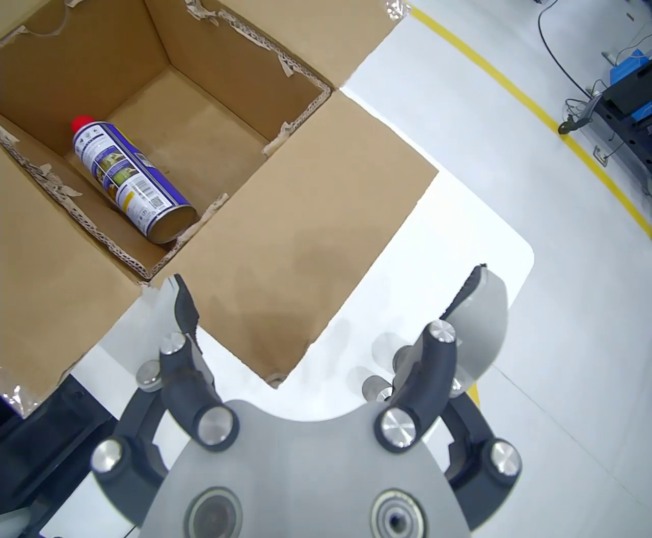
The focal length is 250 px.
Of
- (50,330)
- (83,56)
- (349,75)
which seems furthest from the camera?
(83,56)

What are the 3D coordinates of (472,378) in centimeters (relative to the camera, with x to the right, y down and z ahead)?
(5.1, 3.9, 7.5)

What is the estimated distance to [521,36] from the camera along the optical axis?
1.430 metres

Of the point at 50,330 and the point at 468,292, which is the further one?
the point at 50,330

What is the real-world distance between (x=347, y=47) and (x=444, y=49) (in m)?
1.631

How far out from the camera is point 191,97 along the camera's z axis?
367 mm

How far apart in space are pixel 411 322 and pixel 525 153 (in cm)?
149.8

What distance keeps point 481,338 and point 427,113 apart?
1.457 metres

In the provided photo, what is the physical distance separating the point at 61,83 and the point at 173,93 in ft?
0.459

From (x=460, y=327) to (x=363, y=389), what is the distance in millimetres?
294

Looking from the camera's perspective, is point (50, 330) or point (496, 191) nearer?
point (50, 330)

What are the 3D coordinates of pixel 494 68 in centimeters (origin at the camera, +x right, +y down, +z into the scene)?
(106.7, -112.6, 133.1)

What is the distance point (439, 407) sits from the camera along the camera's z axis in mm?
63

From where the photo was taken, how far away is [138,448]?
6.6cm

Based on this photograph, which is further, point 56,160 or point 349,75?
point 56,160

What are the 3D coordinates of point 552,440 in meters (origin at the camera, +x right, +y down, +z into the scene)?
(1.067, 0.827, 0.953)

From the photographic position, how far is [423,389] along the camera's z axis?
65 millimetres

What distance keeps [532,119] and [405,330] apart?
1730 mm

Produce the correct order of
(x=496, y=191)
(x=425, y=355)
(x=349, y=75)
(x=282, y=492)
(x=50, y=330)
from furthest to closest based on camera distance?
(x=496, y=191) → (x=349, y=75) → (x=50, y=330) → (x=425, y=355) → (x=282, y=492)

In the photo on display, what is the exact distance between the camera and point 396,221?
197 millimetres

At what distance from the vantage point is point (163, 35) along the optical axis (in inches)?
12.45

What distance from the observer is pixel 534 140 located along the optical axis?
1.269 meters

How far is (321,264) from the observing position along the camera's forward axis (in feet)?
0.611
